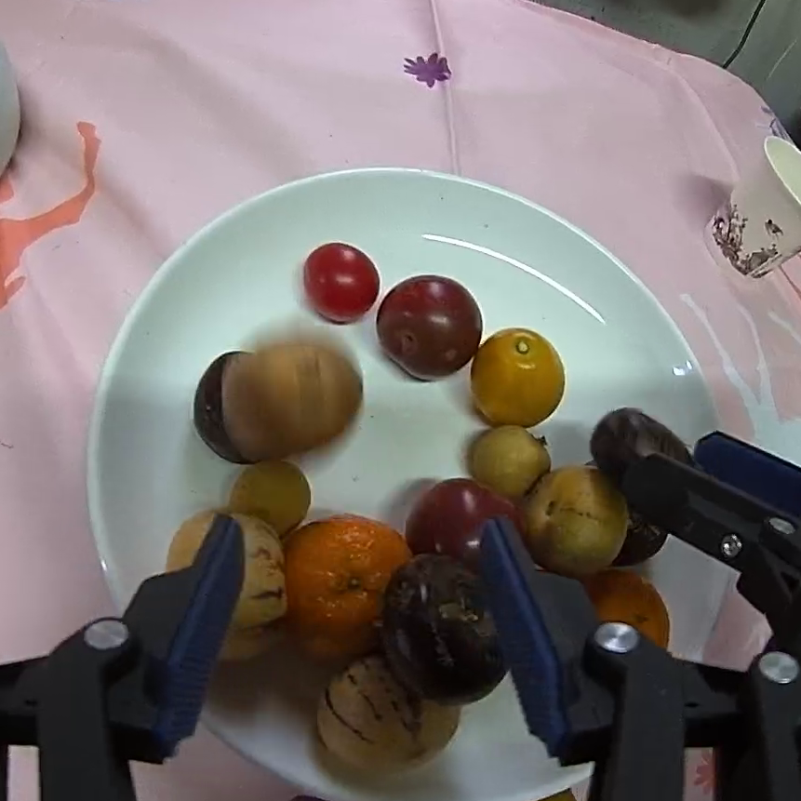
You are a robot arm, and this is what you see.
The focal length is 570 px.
foreground pick, the paper cup at column 780, row 207 vs the plate at column 227, row 291: plate
object width the dark red fruit at column 429, row 321 (millimeters): 39
distance camera to the dark red fruit at column 429, row 321 (millimeters): 207
